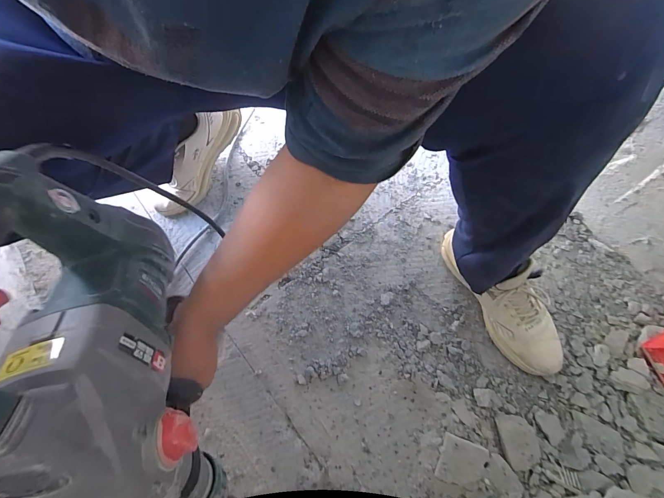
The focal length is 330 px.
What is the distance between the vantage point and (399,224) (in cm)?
68.5

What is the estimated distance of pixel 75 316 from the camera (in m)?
0.237

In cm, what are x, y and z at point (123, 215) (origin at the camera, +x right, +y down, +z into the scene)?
(-20.5, -3.3, 31.6)

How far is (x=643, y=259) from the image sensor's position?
0.616m

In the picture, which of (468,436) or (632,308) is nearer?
(468,436)

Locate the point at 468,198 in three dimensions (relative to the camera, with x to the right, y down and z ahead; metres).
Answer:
(0.156, -0.059, 0.373)

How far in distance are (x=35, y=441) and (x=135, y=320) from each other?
0.098 m

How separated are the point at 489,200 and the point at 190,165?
0.533 meters

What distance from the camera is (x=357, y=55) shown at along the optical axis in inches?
6.89

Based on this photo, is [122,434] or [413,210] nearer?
[122,434]

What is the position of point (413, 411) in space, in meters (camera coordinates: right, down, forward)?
(0.135, 0.270, 0.549)

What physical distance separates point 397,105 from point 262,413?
20.67 inches

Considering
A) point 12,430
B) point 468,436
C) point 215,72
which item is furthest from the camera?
point 468,436

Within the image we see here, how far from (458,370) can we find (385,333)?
0.449ft

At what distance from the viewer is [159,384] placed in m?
0.272

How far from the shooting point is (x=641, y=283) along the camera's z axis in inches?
24.75

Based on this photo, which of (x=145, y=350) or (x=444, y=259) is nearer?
(x=145, y=350)

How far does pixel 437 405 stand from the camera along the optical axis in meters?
0.543

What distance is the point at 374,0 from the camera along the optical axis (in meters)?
0.140

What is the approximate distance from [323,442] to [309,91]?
1.715 ft

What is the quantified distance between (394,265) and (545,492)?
1.345ft

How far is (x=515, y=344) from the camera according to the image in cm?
55.3

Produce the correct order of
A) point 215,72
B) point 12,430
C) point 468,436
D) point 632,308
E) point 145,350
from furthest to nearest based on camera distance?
1. point 632,308
2. point 468,436
3. point 145,350
4. point 215,72
5. point 12,430
